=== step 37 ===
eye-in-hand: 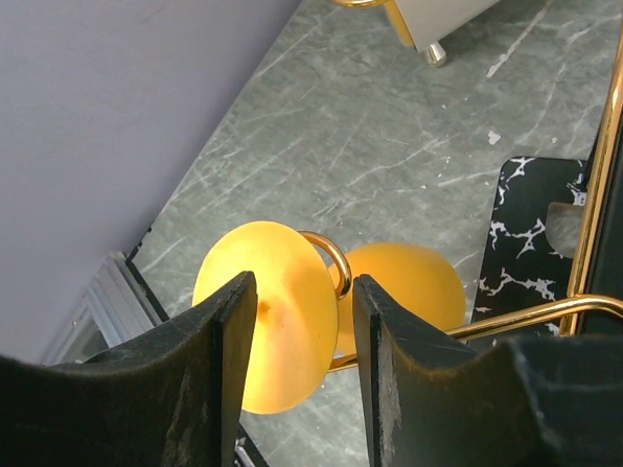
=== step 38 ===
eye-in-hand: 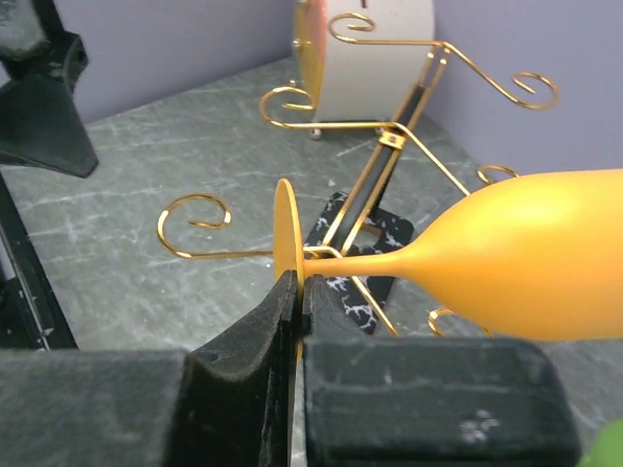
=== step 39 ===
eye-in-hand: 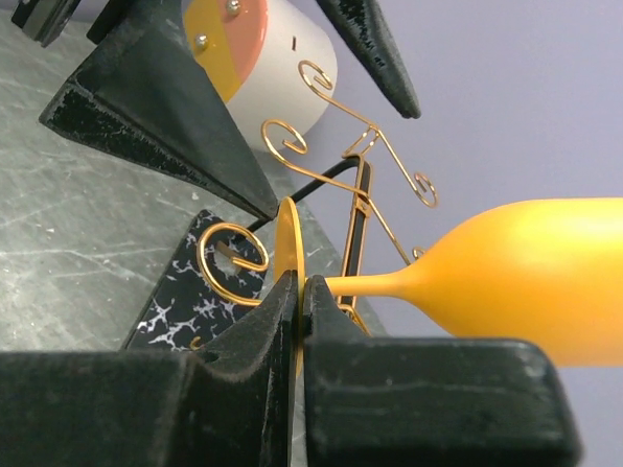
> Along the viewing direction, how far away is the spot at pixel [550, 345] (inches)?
About 6.5 in
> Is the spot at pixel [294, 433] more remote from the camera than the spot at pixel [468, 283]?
No
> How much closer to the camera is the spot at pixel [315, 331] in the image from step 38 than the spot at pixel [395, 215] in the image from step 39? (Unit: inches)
27.5 in
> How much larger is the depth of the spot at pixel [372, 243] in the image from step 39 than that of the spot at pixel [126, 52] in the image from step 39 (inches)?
About 27.4 in
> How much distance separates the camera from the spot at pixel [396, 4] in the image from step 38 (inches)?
About 22.7 in
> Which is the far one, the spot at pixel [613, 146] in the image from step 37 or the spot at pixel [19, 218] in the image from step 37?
The spot at pixel [19, 218] in the image from step 37
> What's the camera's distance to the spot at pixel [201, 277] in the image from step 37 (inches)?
About 7.2 in
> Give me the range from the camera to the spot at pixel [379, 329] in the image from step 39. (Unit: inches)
About 33.9 in
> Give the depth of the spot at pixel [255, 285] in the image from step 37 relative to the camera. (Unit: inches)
About 6.1 in
